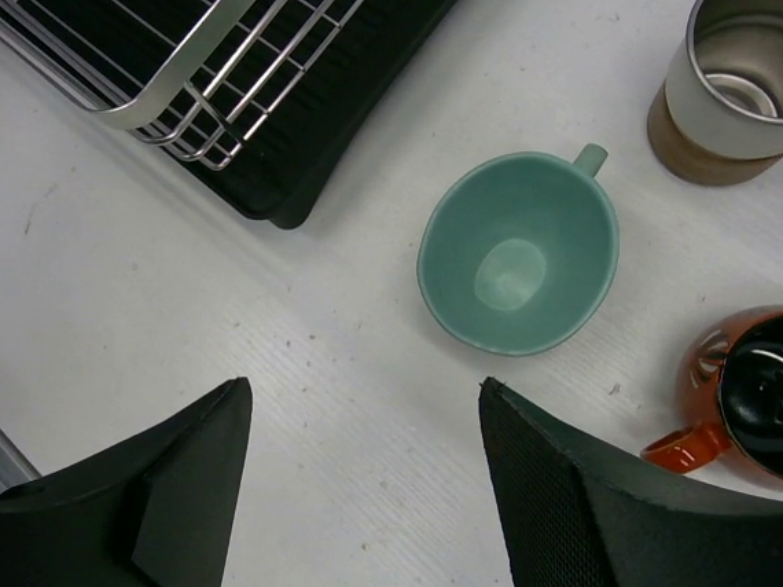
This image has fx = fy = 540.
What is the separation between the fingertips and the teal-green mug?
0.178 m
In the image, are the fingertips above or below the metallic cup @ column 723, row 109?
below
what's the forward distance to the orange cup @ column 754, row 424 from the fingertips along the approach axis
0.045 m
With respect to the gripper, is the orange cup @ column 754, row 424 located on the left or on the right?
right
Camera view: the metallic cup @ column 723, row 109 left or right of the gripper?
right
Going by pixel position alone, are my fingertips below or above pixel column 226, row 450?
above
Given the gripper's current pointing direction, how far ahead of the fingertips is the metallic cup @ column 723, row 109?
0.121 m
